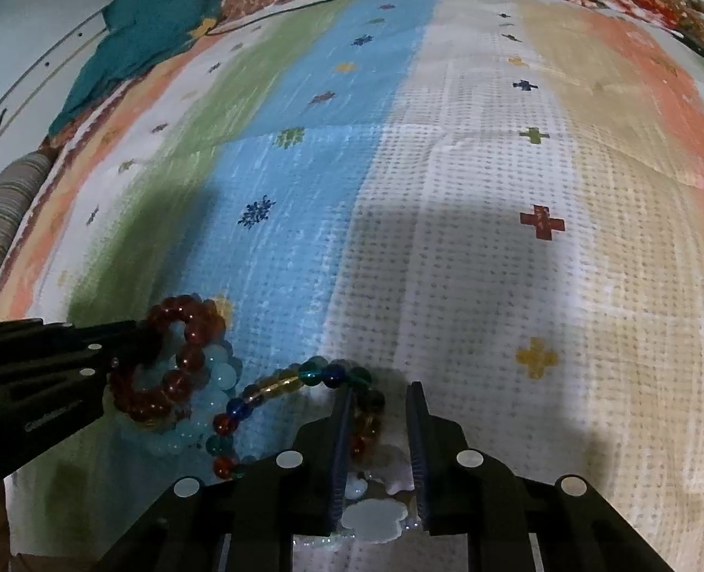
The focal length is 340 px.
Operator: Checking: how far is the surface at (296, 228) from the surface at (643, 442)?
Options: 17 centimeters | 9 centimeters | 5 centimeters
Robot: 17 centimeters
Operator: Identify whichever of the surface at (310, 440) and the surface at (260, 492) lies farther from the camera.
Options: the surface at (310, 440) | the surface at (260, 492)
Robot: the surface at (310, 440)
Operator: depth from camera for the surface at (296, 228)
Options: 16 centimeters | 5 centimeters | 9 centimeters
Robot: 16 centimeters
